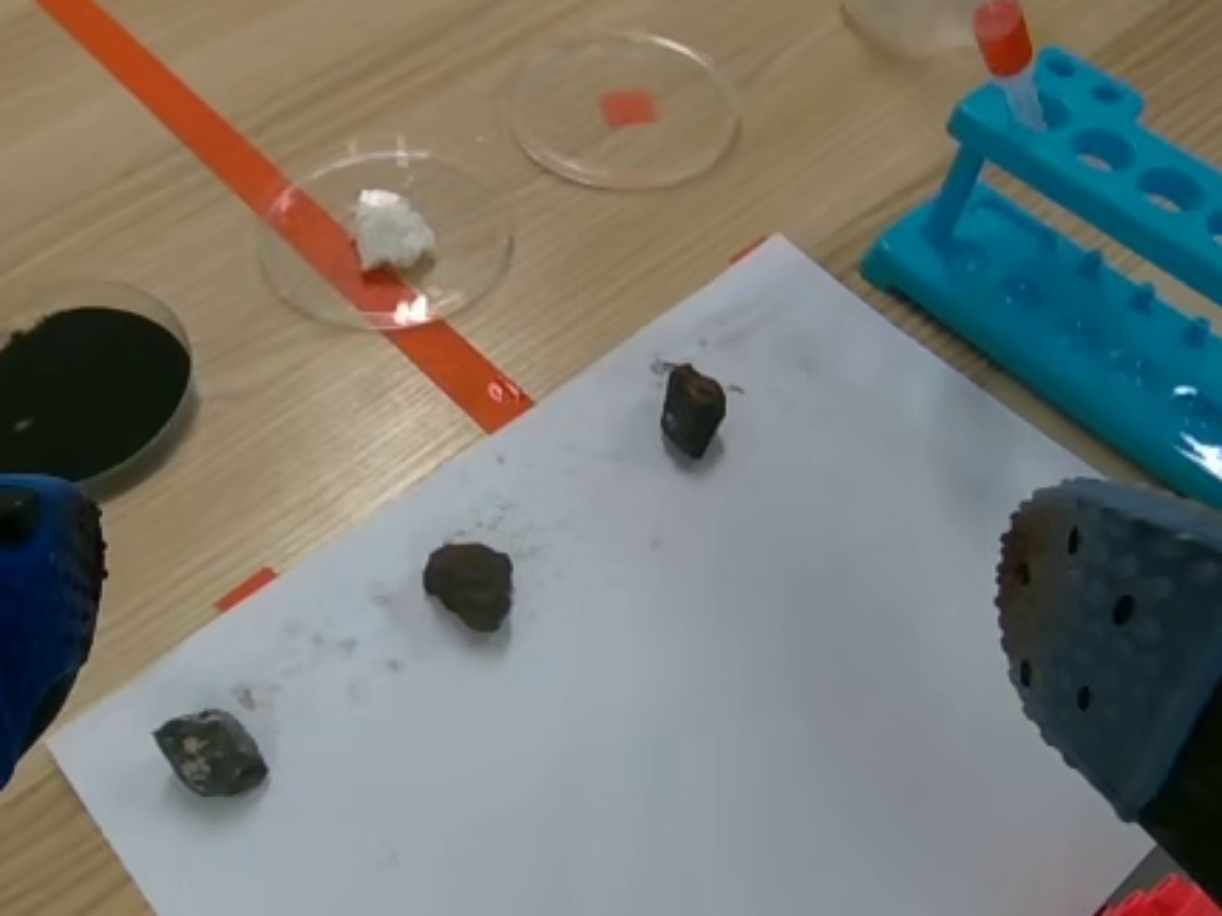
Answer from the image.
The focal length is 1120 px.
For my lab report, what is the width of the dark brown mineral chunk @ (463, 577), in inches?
About 1.0 inches
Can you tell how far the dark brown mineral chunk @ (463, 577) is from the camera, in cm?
About 31.2 centimeters
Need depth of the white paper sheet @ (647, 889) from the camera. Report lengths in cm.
About 28.1 centimeters
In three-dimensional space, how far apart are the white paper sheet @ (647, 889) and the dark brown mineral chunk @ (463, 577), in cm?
About 9.6 centimeters
